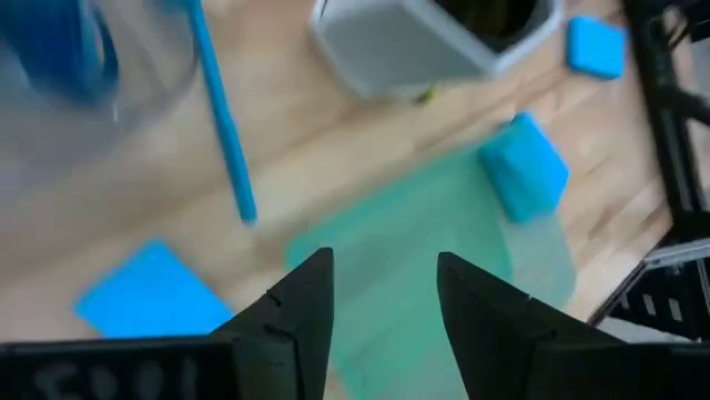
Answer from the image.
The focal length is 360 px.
- Would you mind estimating how wide the light-blue sponge at (526, 168) is? Answer in centimetres. Just the number.
= 8.0
